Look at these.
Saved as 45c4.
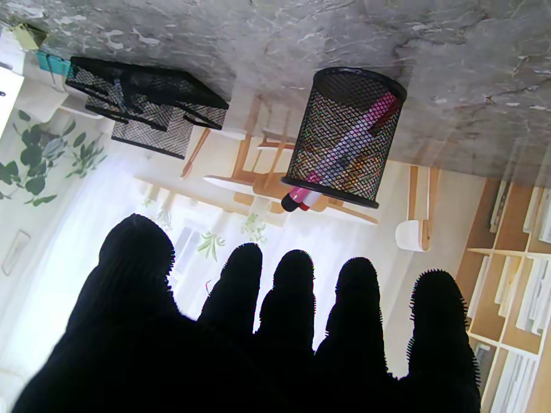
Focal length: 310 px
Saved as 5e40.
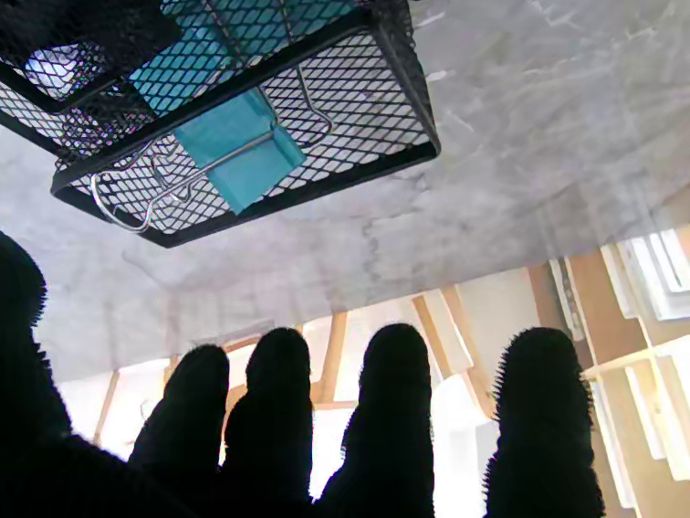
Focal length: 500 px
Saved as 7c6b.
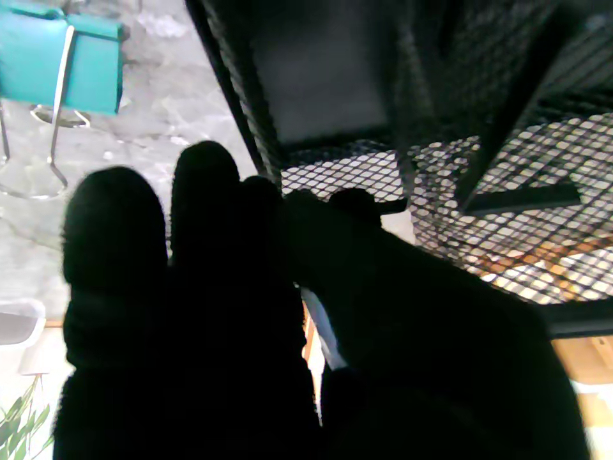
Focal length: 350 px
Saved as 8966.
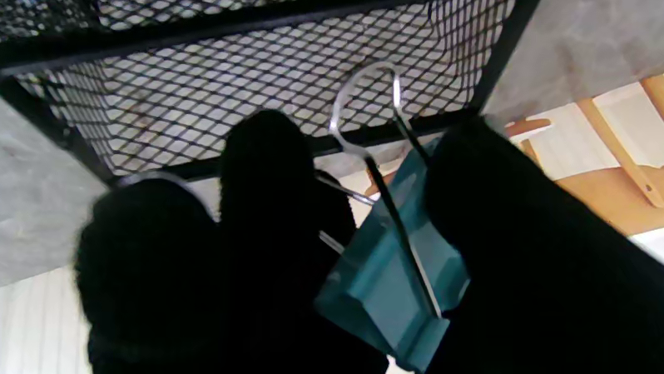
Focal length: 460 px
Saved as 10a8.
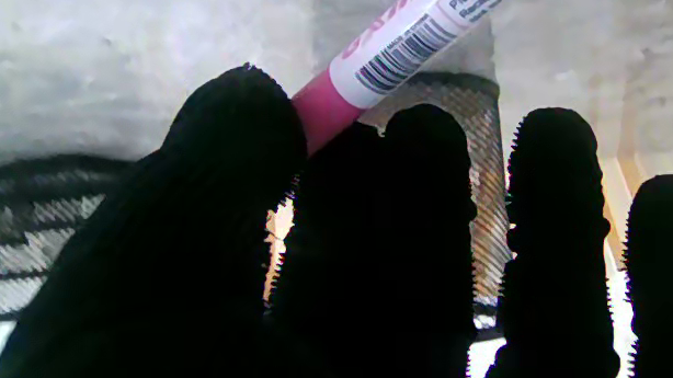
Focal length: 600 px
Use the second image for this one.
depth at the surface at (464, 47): 0.242 meters
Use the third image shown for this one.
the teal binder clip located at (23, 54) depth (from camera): 0.093 meters
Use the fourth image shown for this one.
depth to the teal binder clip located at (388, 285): 0.098 meters
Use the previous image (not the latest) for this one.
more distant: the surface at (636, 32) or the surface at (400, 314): the surface at (636, 32)
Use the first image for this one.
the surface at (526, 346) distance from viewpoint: 0.383 meters
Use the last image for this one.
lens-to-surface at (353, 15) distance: 0.166 meters
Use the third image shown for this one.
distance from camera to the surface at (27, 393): 0.441 meters
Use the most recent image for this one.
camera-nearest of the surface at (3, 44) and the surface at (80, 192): the surface at (3, 44)
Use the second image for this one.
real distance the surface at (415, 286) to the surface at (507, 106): 0.244 meters
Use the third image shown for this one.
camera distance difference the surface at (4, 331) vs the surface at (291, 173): 0.322 meters
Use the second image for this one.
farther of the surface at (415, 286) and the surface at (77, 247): the surface at (415, 286)
